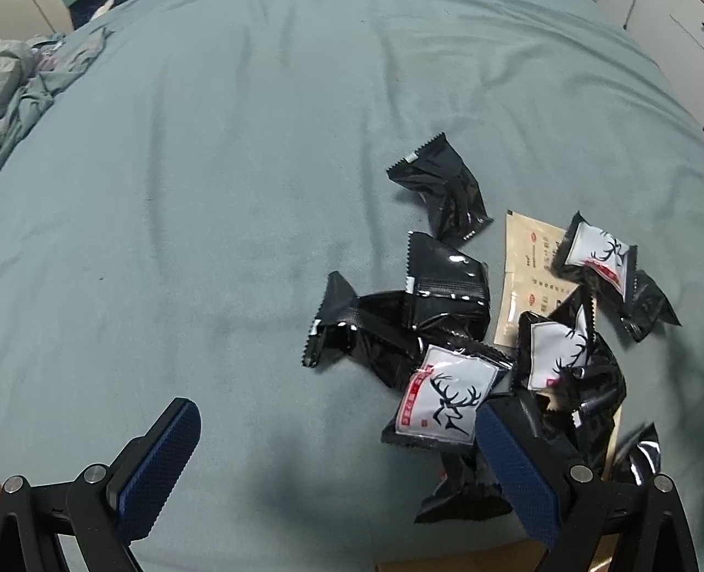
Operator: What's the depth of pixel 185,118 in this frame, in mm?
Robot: I'd estimate 258 mm.
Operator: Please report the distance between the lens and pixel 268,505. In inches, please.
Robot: Approximately 6.4 in.
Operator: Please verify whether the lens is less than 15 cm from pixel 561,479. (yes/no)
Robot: Yes.
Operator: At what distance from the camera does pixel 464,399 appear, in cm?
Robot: It's roughly 15.5 cm from the lens.
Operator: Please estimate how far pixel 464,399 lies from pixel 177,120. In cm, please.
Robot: approx 32.0 cm
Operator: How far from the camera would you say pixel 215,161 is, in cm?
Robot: Pixel 215,161 sits about 23.7 cm away.
